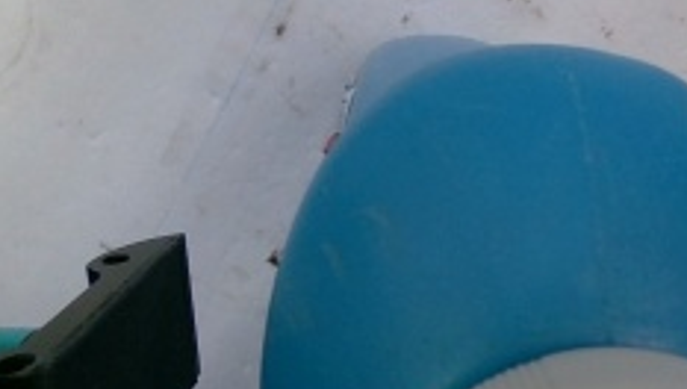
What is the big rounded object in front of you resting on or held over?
The big rounded blue object is over a pale, speckled surface.
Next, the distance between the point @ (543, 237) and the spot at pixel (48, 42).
About 0.202 metres.
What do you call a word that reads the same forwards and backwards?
A palindrome.
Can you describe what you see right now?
I see a large, smooth blue rounded object with a pale area at its lower edge, a dark gripper part at the lower left, and a whitish surface dotted with small specks behind them.
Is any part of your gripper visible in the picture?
Yes, at the lower left.
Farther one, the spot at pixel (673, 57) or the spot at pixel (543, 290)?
The spot at pixel (673, 57).
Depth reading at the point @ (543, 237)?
About 0.050 metres.
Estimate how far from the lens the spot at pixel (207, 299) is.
About 0.228 metres.
